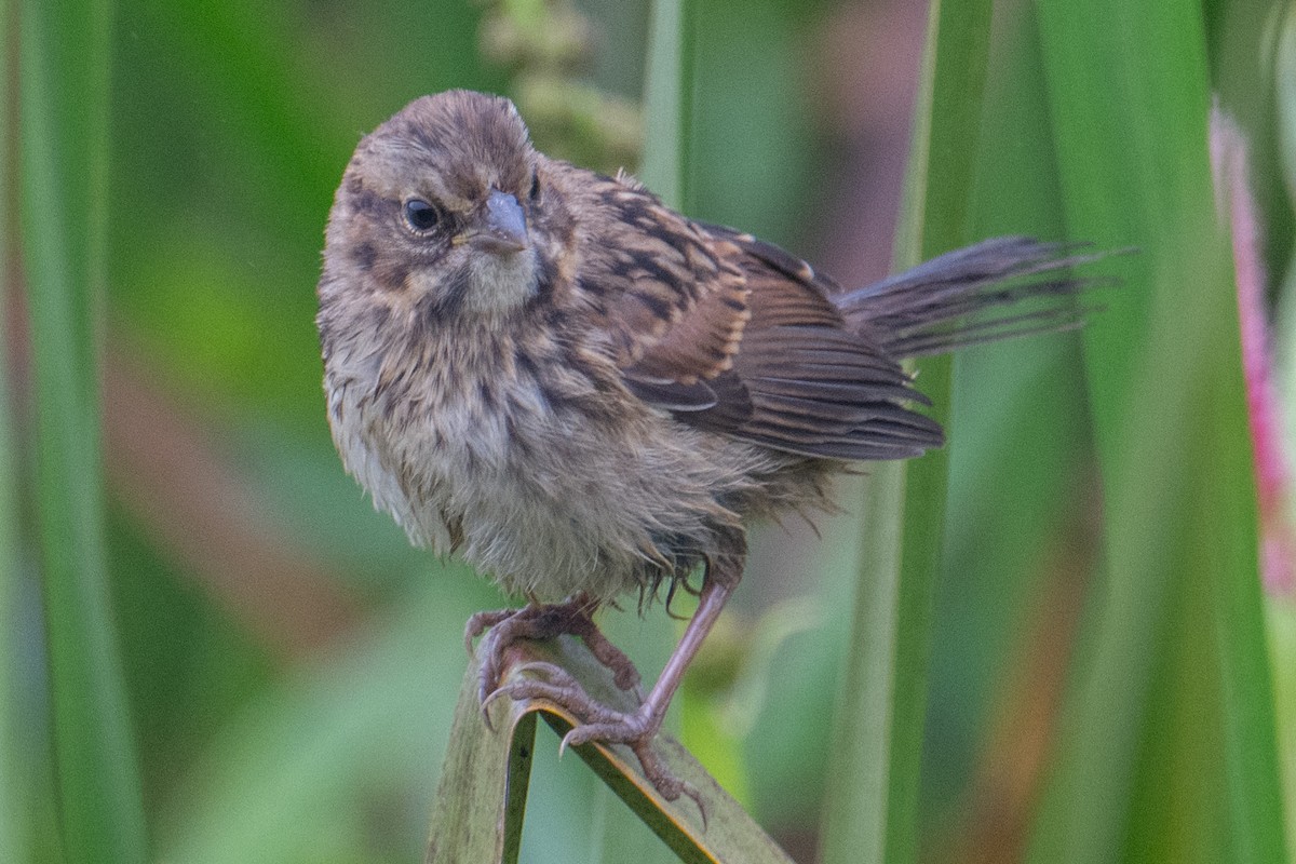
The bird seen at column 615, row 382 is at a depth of 0.347 metres.
